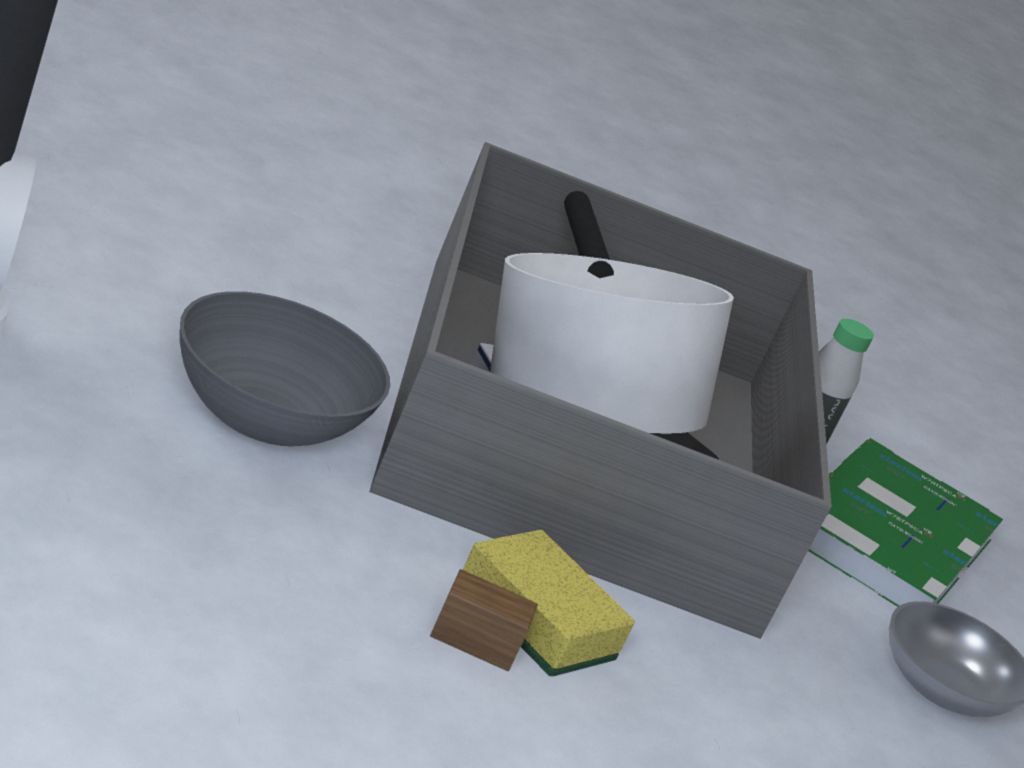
The z-distance from the camera to the bowl at pixel x=956, y=660 is 1.64 m.
The camera's distance to the sponge at pixel x=562, y=598 comes out to 1.46 m.
Along the camera's viewing axis, the spot at pixel x=956, y=629 is 1.65 m out.
Measured point to point, the block at pixel x=484, y=620 and the bowl at pixel x=956, y=660 are 0.42 m apart.
Along the camera's viewing axis, the spot at pixel x=633, y=281 is 1.70 m out.
The block at pixel x=484, y=620 sits 1.42 m from the camera.
The spot at pixel x=559, y=25 is at a depth of 2.56 m.
The image puts the spot at pixel x=143, y=565 at a depth of 1.38 m.
